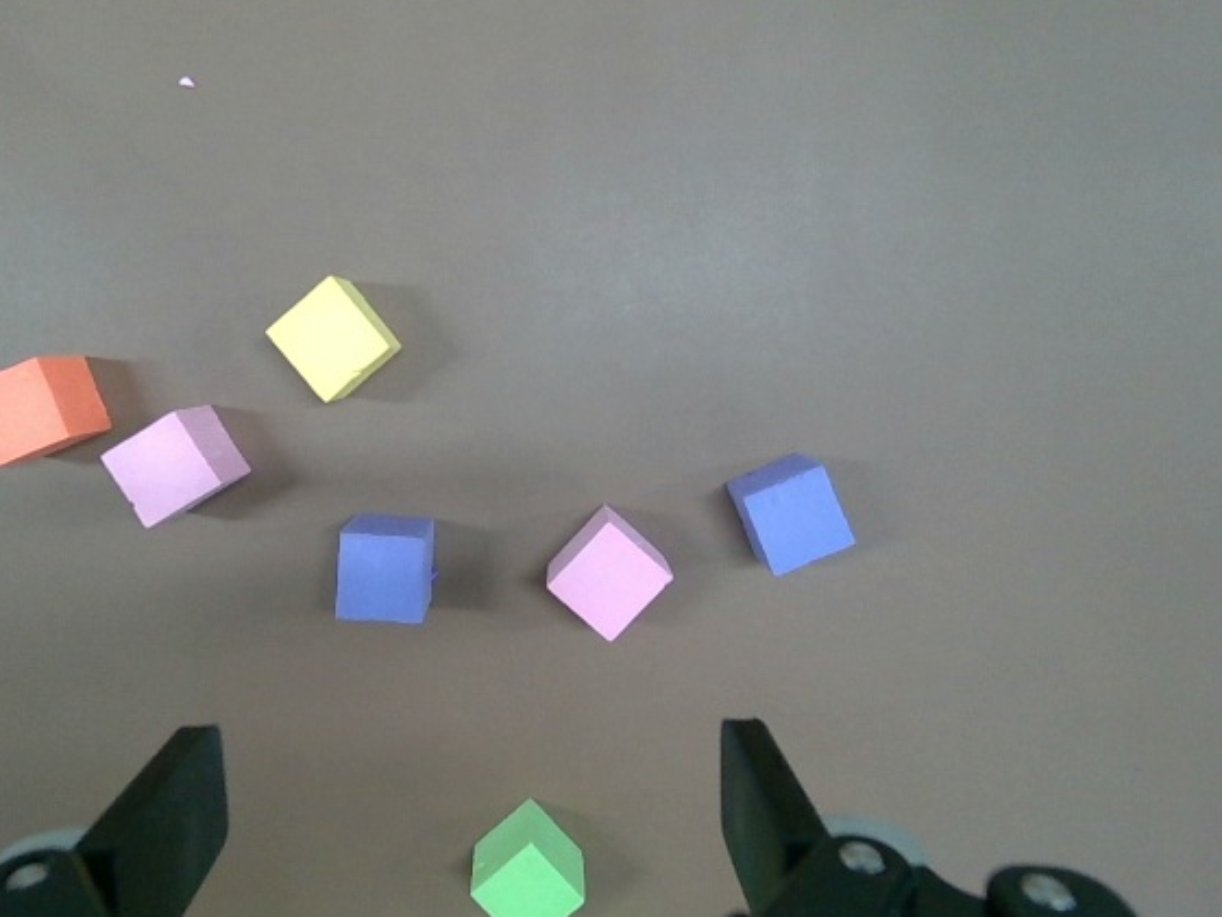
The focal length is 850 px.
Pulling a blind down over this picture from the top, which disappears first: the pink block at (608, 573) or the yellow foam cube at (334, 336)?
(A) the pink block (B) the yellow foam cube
B
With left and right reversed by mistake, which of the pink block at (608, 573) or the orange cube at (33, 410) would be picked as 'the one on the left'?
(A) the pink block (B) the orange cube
A
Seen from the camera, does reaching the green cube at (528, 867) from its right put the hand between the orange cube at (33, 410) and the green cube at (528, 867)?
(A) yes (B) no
B
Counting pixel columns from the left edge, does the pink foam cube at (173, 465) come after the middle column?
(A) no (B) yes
A
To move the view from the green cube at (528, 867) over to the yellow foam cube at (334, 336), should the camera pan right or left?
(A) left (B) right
A
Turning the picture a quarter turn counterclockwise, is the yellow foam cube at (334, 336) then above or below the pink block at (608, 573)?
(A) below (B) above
A
